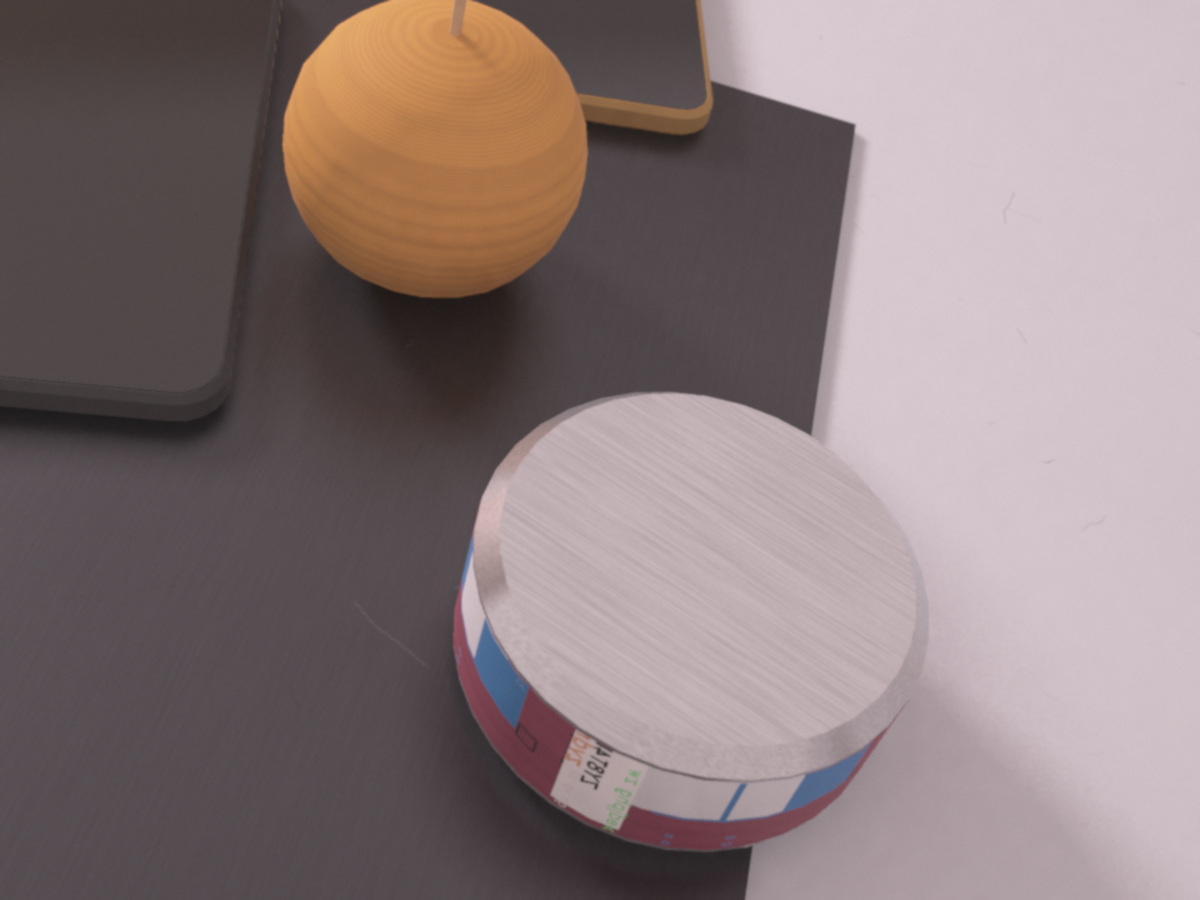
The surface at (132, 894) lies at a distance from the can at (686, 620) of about 10.2 cm.
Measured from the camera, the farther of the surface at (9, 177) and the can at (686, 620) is the surface at (9, 177).
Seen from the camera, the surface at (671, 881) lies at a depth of 26.5 cm.
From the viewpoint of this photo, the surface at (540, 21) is 41.1 cm away.
